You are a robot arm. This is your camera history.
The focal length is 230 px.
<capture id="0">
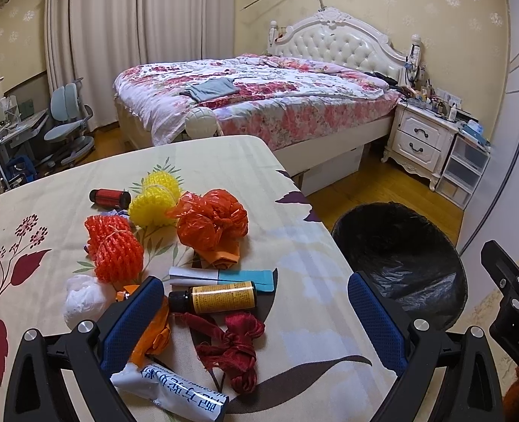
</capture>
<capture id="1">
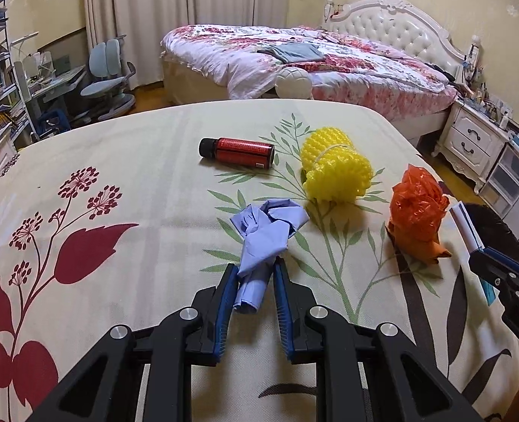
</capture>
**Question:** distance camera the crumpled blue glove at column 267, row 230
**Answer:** 4.7 inches

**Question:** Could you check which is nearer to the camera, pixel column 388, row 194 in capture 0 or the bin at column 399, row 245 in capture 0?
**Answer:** the bin at column 399, row 245 in capture 0

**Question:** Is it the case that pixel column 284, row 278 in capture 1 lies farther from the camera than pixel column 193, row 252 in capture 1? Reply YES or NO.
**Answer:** NO

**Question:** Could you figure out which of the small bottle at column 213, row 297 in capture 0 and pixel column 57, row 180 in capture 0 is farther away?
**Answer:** pixel column 57, row 180 in capture 0

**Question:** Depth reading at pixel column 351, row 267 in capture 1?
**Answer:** 5.8 inches

